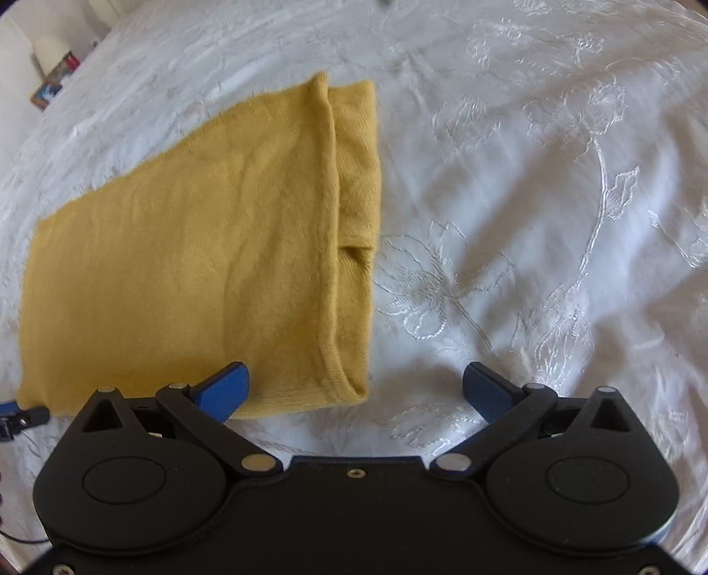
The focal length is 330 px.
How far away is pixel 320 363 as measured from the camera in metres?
0.137

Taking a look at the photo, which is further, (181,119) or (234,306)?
(181,119)

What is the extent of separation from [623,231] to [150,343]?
10.81 inches

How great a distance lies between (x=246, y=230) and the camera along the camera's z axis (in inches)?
7.11

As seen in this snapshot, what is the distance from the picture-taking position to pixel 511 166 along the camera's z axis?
16.5 cm

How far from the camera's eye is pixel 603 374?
11.4cm

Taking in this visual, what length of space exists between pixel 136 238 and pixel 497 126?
265 millimetres

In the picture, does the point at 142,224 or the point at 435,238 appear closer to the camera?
the point at 435,238

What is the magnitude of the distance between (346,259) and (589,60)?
10.26 inches

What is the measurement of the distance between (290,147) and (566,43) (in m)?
0.265

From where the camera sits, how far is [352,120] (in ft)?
0.654

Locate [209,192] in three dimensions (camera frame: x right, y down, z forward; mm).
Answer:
(-102, -66, 201)

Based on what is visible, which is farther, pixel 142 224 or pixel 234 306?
pixel 142 224

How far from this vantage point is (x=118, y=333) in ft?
0.572

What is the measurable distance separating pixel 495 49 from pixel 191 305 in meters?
0.302

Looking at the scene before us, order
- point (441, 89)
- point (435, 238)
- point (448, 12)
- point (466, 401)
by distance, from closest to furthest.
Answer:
point (466, 401)
point (435, 238)
point (441, 89)
point (448, 12)

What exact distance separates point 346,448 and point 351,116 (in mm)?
198

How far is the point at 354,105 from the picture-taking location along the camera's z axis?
205 millimetres

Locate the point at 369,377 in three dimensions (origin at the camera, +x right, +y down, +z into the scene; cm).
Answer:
(0.4, 3.8, 13.9)

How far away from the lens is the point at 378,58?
0.761 feet

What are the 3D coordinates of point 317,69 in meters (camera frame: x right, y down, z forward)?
(-0.038, -0.194, 0.241)

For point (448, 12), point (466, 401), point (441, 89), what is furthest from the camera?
point (448, 12)

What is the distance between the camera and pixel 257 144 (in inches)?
8.24
